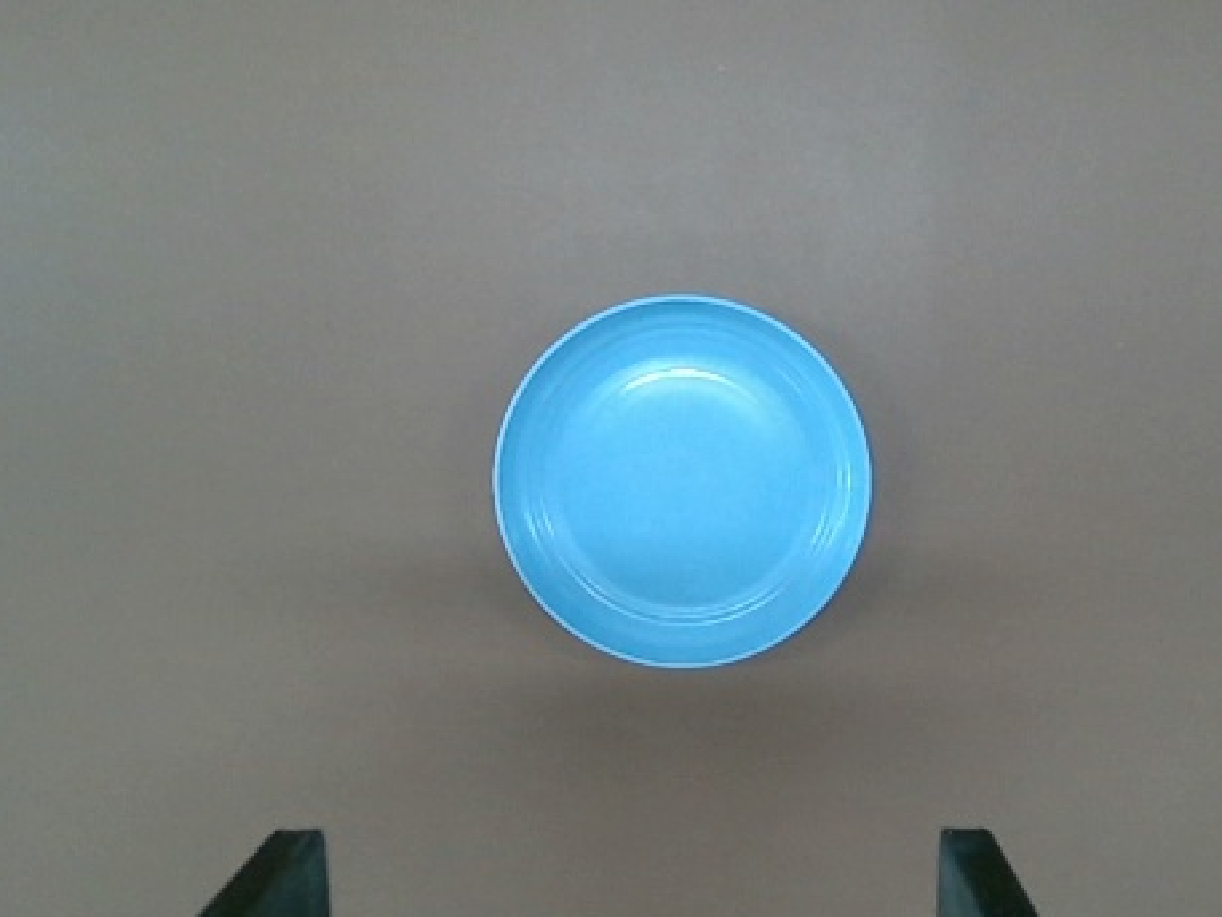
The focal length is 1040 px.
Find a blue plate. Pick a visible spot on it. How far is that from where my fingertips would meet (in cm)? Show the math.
Where the fingertips would meet: pixel (635, 852), depth ≈ 16.4 cm
Blue plate: pixel (683, 482), depth ≈ 56.0 cm
Ahead = object depth − fingertip depth = 56.0 − 16.4 = 39.6 cm
Right of the fingertips ≈ 0.1 cm
Down from the fingertips ≈ -5.1 cm
Straight-line distance = √(ahead² + right² + down²) = √(39.6² + 0.1² + (-5.1)²) = 39.9 cm
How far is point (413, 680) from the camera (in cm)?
57.9
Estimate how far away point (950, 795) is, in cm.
58.1
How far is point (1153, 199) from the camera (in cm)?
54.6
